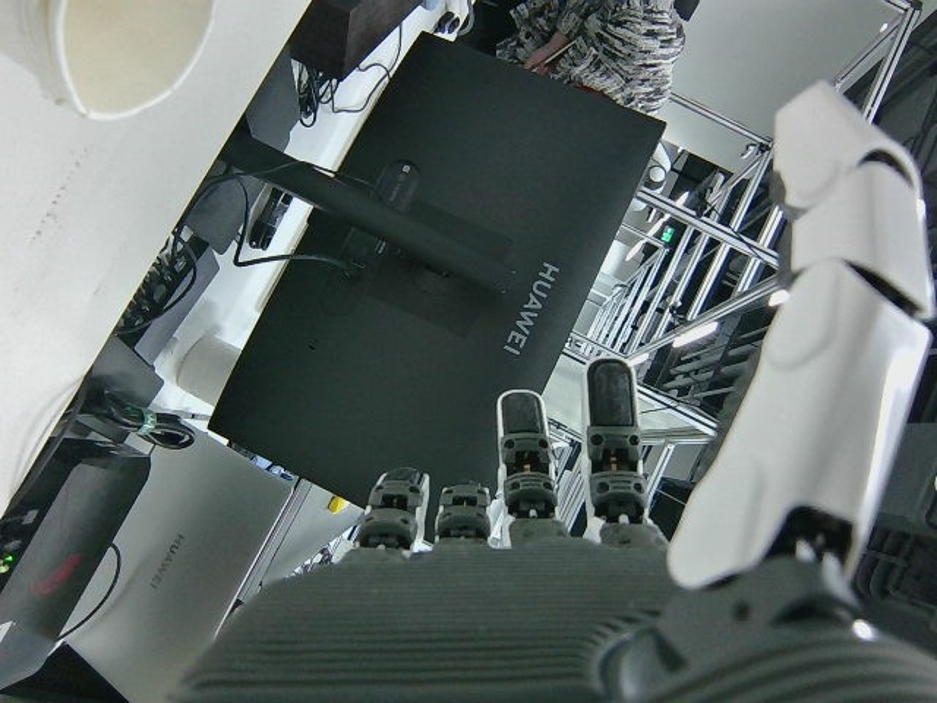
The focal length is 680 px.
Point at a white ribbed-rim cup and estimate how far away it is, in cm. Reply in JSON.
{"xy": [106, 57], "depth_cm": 25.5}
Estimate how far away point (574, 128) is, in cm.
76.6
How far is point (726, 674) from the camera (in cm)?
8.4
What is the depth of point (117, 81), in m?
0.253
